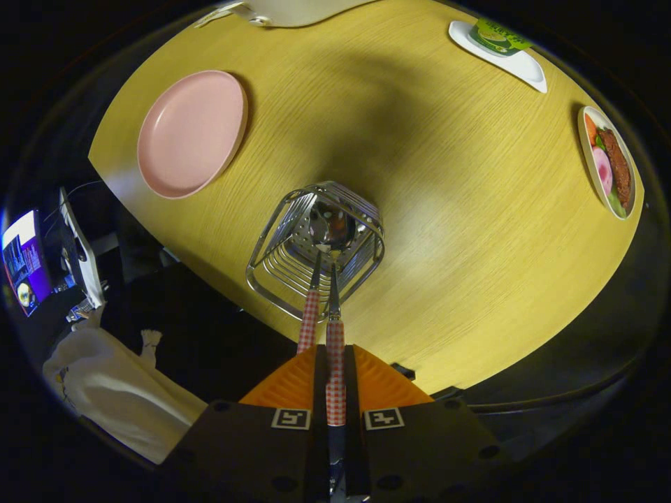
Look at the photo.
<question>Kindly provide the distance between the yellow wooden worktop at x=444, y=209 and point x=253, y=362. Measure in cm. A rough figure will do.</question>
<answer>Best guess: 35 cm.</answer>
<question>The yellow wooden worktop at x=444, y=209 vs point x=178, y=246: is the first one nearer the camera?</question>
<answer>yes</answer>
<question>Which is closer to the camera if you compare point x=363, y=326 and point x=213, y=307?</question>
<answer>Point x=363, y=326 sits closer.</answer>
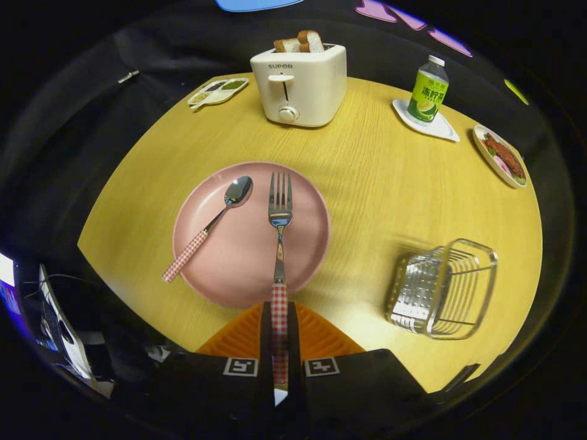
<question>Kindly provide the distance between the small divided dish at x=219, y=91 and the cream toaster at x=299, y=85. Measure in cm. A rough figure will do.</question>
<answer>Best guess: 34 cm.</answer>
<question>The cream toaster at x=299, y=85 vs the small divided dish at x=219, y=91: is the first one nearer the camera?</question>
<answer>yes</answer>
<question>Which is closer to the camera if you compare point x=333, y=183 and point x=186, y=108?</question>
<answer>Point x=333, y=183 sits closer.</answer>
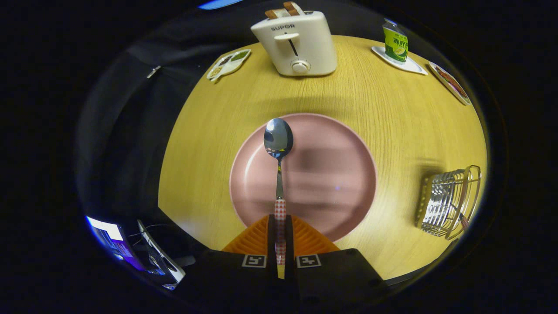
<question>Kindly provide the distance between point x=361, y=223 and point x=292, y=128. Measure in cm. A rough figure will do.</question>
<answer>Best guess: 18 cm.</answer>
<question>Which is closer to the camera if you compare point x=242, y=135 and point x=370, y=145?</question>
<answer>Point x=370, y=145 sits closer.</answer>
